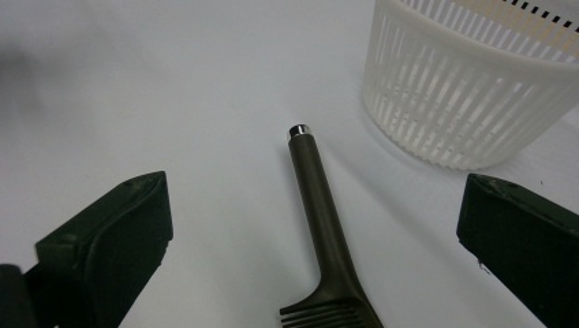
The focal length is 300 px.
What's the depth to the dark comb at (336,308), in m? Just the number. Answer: 0.15
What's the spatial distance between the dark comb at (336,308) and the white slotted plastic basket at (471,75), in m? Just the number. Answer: 0.13
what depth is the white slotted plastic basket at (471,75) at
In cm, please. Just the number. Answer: 15
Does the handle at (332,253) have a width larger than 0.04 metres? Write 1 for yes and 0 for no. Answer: 0
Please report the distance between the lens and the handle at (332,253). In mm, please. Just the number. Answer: 163
